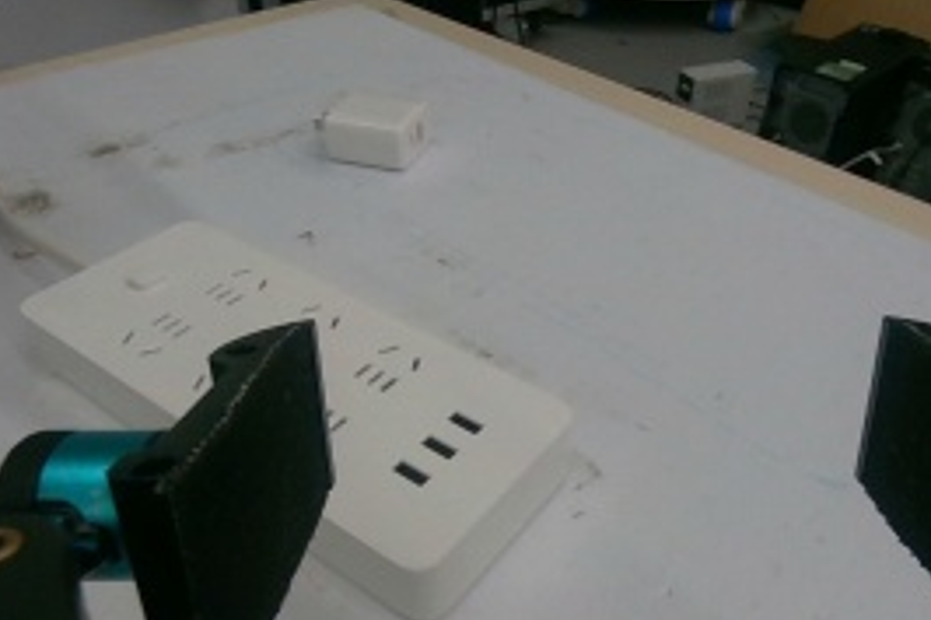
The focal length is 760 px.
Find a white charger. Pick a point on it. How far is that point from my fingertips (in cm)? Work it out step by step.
Where the fingertips would meet: pixel (594, 453), depth: about 11.2 cm
White charger: pixel (372, 127), depth: about 43.5 cm
Ahead = object depth - fingertip depth = 43.5 - 11.2 = 32.3 cm
Right of the fingertips: about -10.1 cm
Down from the fingertips: about -16.7 cm
Distance = sqrt(ahead^2 + right^2 + down^2) = sqrt(32.3^2 + (-10.1)^2 + (-16.7)^2) = 37.7 cm
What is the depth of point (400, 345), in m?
0.29
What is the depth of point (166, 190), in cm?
42.6
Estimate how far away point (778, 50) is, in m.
1.56
